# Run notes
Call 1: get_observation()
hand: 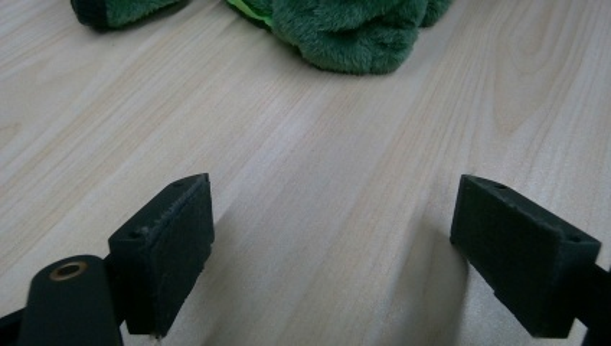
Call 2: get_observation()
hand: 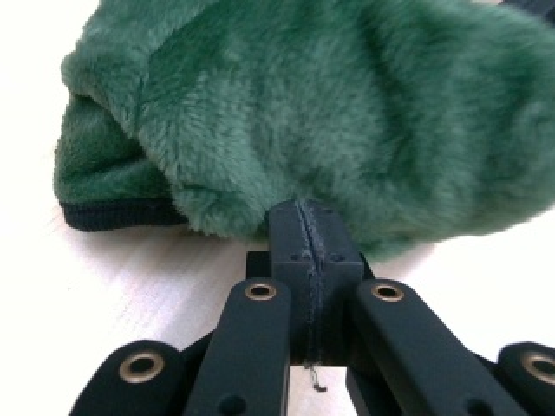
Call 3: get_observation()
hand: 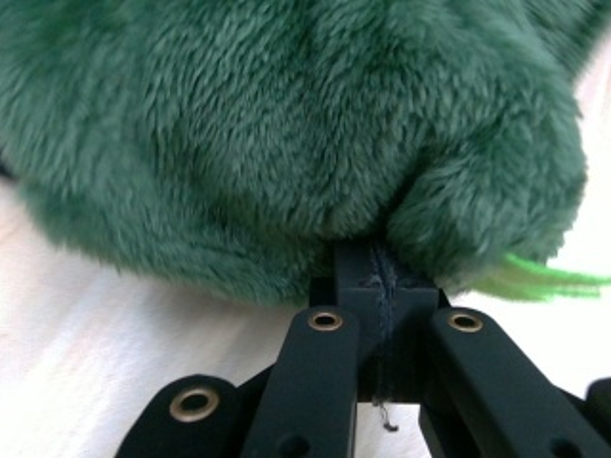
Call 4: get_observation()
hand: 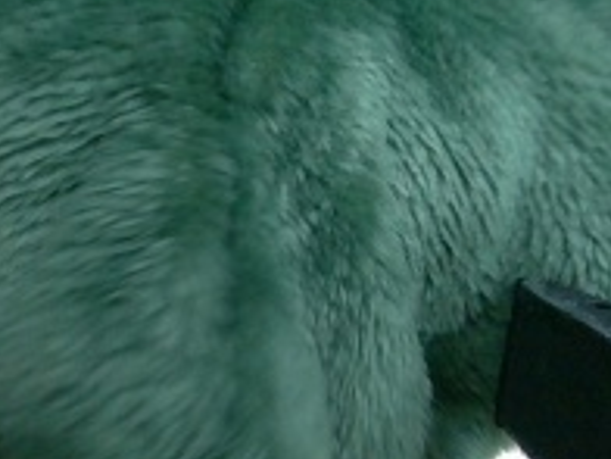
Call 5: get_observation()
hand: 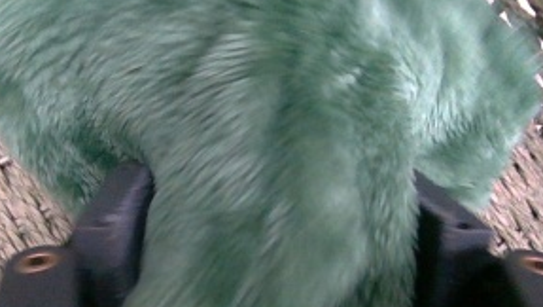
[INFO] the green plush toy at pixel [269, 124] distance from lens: 8.4 cm
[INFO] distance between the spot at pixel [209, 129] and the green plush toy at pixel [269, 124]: 1.3 cm
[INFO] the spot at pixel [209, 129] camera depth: 8.5 cm
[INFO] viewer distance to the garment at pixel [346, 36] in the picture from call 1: 12.9 cm
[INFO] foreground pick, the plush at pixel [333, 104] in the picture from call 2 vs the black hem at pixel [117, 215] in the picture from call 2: the plush
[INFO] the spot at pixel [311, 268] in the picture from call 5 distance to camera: 7.6 cm
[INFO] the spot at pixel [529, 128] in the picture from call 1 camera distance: 12.5 cm
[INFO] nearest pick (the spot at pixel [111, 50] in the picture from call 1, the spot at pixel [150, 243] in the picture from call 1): the spot at pixel [150, 243] in the picture from call 1
